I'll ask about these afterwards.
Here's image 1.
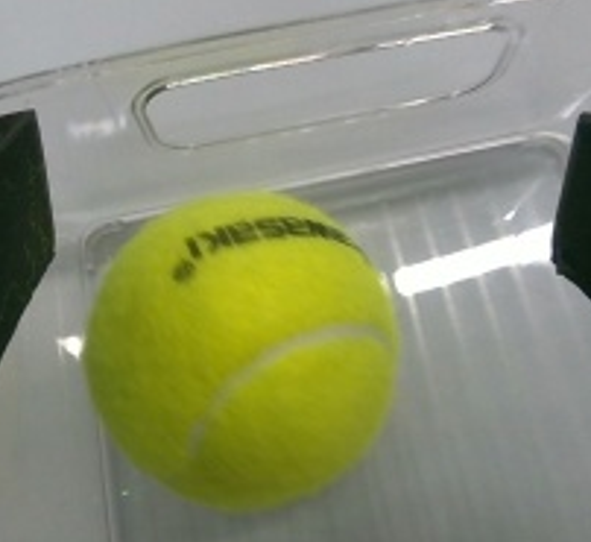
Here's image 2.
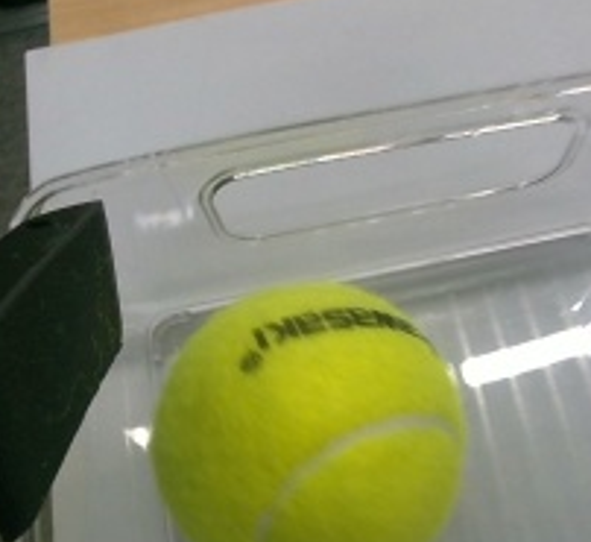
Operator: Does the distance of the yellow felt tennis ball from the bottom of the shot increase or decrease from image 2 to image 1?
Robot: Increase
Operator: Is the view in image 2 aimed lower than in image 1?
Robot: No
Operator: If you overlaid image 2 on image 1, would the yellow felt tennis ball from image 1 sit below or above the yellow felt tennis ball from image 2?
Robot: Above
